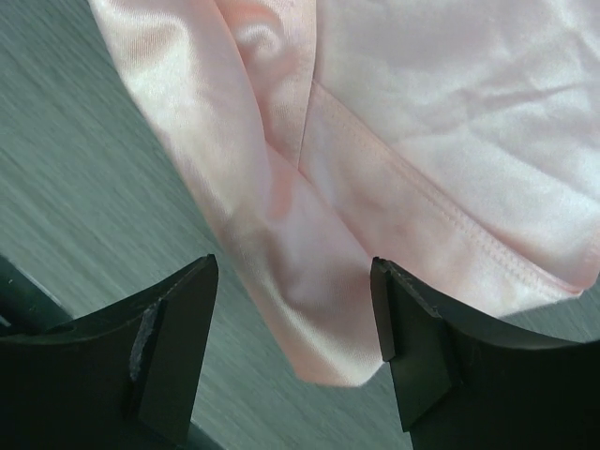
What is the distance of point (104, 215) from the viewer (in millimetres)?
172

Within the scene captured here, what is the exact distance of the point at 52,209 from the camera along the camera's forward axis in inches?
6.73

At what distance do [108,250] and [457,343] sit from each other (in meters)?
0.163

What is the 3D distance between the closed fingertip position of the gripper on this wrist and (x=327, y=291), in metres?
0.017

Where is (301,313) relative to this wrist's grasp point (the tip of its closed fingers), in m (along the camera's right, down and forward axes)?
(0.003, 0.018, 0.000)

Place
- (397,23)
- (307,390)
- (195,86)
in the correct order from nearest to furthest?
(195,86), (397,23), (307,390)

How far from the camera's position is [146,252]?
177mm

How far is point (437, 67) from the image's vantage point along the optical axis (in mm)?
157

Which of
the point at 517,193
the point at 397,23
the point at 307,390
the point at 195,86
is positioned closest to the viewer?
the point at 195,86

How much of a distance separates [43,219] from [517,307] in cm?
22.5

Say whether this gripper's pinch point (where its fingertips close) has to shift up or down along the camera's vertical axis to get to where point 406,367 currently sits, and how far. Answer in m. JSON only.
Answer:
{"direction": "down", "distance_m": 0.024}

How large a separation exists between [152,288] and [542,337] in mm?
99

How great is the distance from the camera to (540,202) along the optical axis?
0.571ft

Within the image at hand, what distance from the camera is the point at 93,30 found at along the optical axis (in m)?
0.151

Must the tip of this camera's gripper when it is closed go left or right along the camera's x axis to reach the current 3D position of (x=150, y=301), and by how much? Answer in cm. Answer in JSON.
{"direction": "left", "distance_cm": 3.7}

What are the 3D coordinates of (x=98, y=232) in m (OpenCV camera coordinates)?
(-0.097, 0.004, 0.174)

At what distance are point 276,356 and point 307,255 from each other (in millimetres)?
75

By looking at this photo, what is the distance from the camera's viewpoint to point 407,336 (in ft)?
0.357

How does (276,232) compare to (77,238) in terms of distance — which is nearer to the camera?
(276,232)

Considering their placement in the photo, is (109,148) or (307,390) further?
(307,390)

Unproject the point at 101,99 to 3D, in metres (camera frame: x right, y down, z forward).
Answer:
(-0.087, -0.054, 0.158)

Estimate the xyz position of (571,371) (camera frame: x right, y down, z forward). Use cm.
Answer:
(3.4, 1.8, 4.6)

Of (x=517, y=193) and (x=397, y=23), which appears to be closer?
(x=397, y=23)

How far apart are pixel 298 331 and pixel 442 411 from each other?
7.8cm

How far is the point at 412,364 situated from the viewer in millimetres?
102

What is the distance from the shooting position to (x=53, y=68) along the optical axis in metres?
0.155

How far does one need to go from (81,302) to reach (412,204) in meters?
0.171
